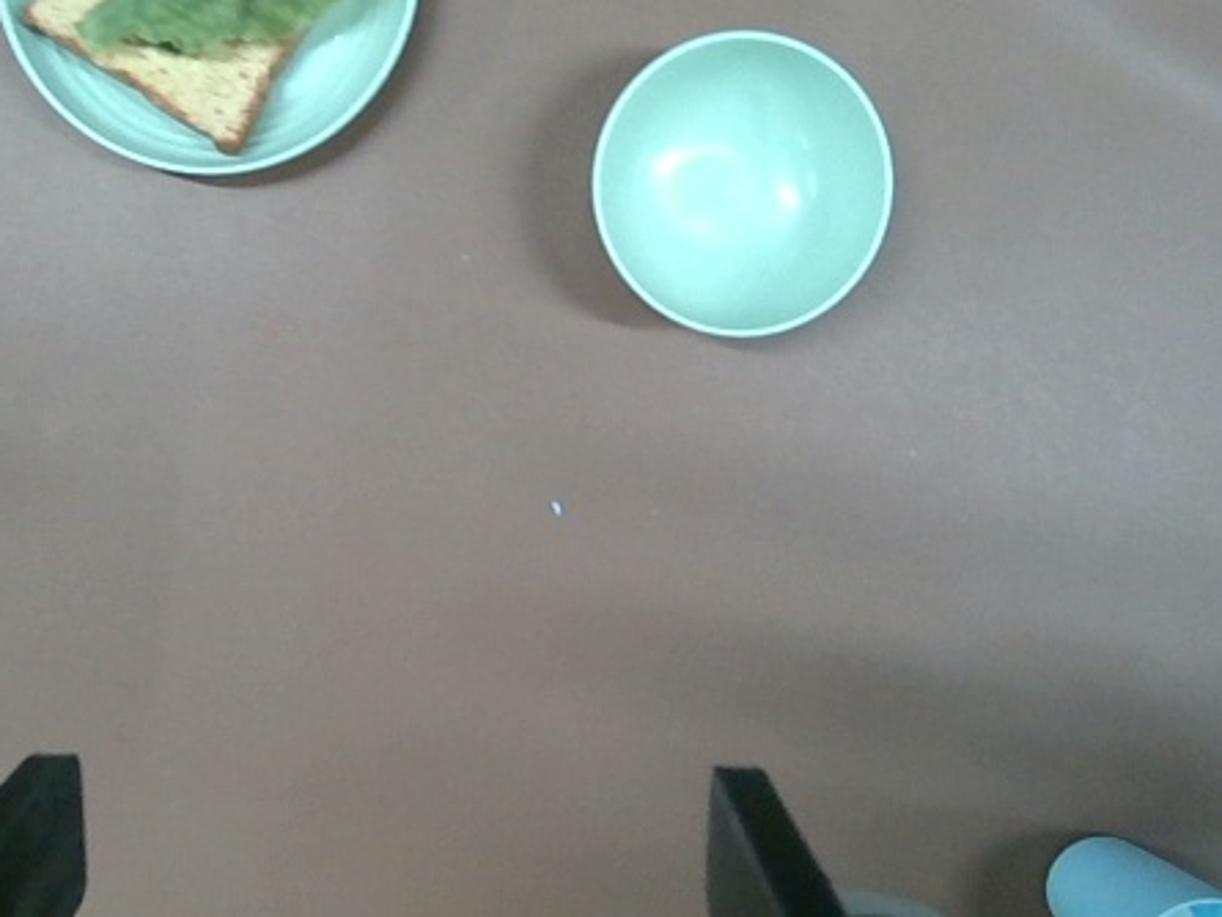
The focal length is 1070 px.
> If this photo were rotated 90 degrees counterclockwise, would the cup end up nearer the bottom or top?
Top
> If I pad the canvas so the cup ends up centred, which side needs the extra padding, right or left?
Right
